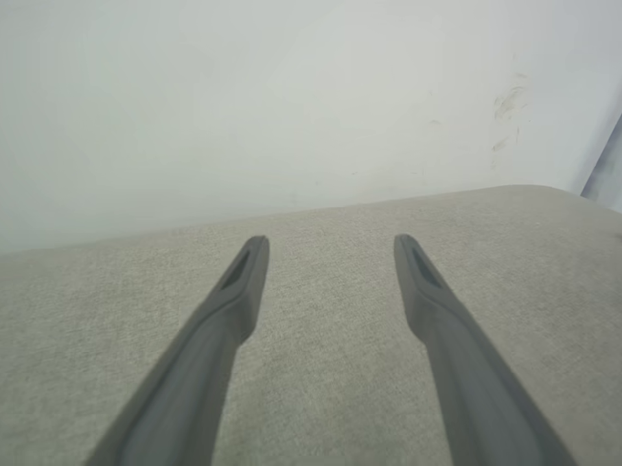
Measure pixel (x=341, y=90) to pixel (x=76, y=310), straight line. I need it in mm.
Estimated: 420 mm.
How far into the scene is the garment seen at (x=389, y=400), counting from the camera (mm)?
The camera can't see the garment from here.
